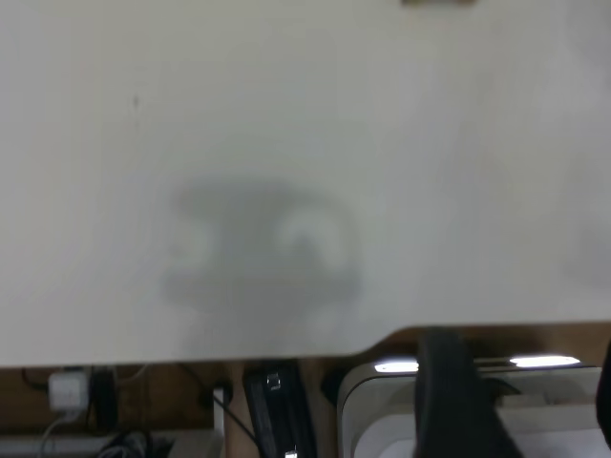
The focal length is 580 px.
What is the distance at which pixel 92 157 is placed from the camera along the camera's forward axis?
501 mm

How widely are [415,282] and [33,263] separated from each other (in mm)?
330

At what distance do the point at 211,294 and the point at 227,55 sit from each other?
20.6cm

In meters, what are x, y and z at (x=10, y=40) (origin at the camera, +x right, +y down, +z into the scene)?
(-0.252, -0.164, 0.493)

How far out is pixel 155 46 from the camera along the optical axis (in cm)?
49.7

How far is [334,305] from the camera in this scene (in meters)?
0.516

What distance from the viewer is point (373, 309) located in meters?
0.518

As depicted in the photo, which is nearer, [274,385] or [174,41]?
[174,41]

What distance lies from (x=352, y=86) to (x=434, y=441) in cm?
45.0

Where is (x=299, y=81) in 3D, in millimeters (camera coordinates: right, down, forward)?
(-11, -133, 503)

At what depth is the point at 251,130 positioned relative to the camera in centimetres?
50.4

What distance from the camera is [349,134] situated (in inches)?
19.98

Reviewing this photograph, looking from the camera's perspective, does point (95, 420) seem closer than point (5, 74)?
No

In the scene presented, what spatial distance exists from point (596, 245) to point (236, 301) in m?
0.321

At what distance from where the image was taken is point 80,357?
0.511m

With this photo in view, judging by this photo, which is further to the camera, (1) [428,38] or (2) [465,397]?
(1) [428,38]

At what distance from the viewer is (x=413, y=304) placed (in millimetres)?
518

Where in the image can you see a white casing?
(382,420)
